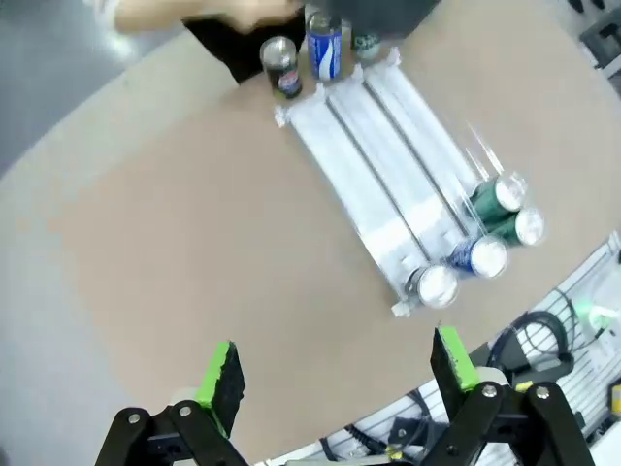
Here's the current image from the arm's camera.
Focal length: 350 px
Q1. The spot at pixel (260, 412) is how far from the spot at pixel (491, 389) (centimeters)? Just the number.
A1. 51.5

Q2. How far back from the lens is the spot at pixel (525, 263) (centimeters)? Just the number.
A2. 52.0

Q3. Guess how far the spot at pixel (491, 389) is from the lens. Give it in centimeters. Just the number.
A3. 8.7

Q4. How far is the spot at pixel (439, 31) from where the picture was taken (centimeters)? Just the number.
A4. 56.2

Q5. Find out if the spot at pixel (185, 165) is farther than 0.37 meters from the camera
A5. Yep

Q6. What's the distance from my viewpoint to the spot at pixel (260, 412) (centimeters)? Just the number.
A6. 52.2

